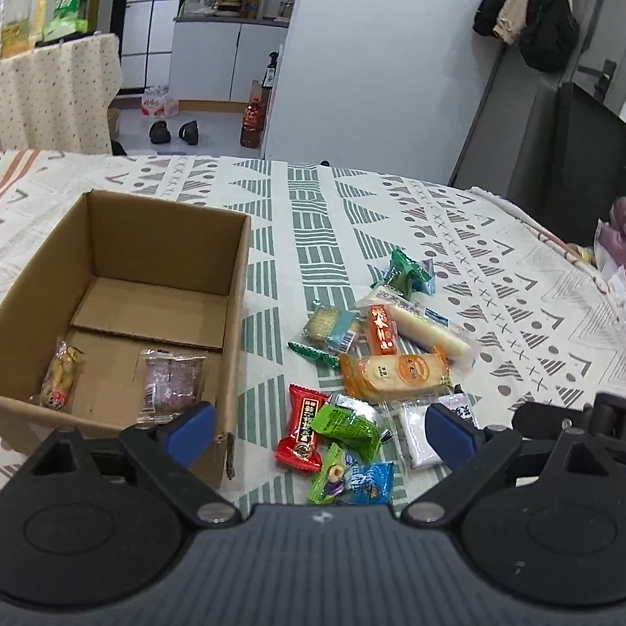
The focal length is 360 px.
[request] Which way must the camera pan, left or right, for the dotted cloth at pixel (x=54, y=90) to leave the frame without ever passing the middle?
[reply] Right
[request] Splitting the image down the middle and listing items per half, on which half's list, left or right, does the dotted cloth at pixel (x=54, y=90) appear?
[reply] Left
